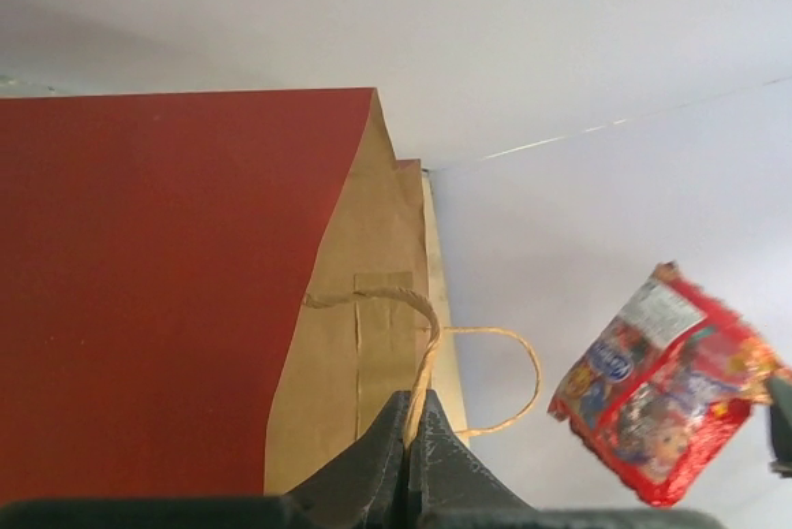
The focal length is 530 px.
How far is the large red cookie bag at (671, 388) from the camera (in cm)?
50.9
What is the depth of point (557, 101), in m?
0.671
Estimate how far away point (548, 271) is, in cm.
89.7
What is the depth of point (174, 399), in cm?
16.4
